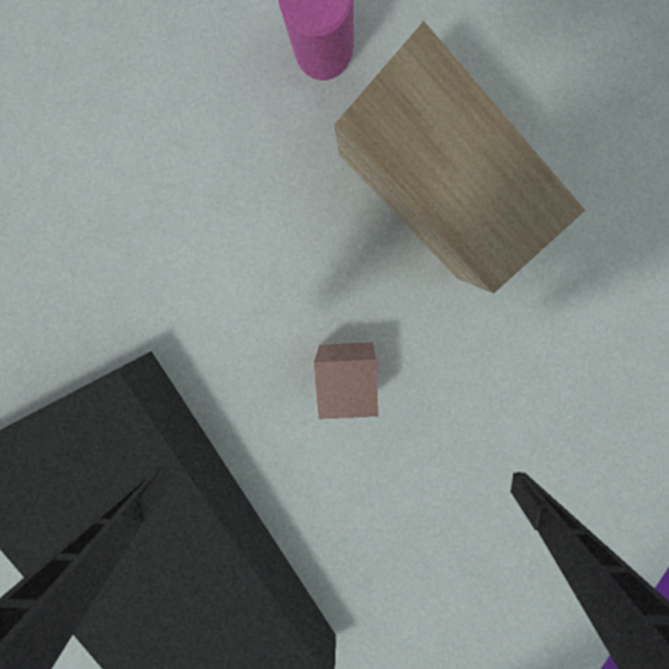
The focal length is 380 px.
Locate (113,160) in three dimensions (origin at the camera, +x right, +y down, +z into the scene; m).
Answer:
(-0.112, -0.088, 0.190)

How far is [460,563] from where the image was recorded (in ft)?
0.80

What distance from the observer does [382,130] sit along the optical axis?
13.4 cm

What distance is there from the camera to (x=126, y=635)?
0.750 ft

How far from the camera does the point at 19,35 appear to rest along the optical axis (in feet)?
0.58

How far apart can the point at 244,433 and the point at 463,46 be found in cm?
22.9

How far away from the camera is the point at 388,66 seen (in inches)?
5.08

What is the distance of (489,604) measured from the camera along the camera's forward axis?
0.25 meters

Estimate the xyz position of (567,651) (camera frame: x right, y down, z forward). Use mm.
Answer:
(160, 218, 259)

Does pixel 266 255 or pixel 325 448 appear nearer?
pixel 266 255

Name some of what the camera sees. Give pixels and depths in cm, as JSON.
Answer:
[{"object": "box", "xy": [187, 552], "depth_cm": 21.1}, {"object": "cylinder", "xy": [320, 33], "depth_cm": 13.6}, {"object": "cube", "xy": [345, 380], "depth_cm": 18.3}, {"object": "block", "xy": [453, 165], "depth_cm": 13.6}]

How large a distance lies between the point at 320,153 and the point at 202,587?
24.7cm

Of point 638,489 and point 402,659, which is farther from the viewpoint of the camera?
point 402,659

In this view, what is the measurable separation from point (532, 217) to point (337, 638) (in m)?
0.29

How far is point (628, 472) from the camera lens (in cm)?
22.2

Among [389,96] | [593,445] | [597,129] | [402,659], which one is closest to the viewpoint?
[389,96]

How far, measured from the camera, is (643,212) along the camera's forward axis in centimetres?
18.6

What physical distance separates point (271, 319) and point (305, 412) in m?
0.06
